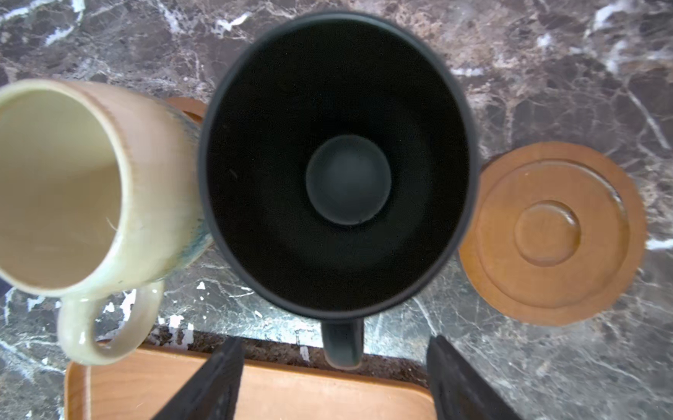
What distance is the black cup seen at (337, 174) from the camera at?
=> 177 mm
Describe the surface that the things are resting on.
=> They are on a dark grey-brown surface with a marble look and white veins.
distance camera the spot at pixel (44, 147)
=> 131 mm
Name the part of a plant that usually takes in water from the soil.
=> The roots usually take in water from the soil.
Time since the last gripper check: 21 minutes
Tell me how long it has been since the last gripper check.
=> It has been 21 minutes since the last gripper check.
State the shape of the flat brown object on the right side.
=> Round, like a disc
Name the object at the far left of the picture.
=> It is a cream-coloured mug with a handle.
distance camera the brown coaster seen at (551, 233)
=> 168 mm
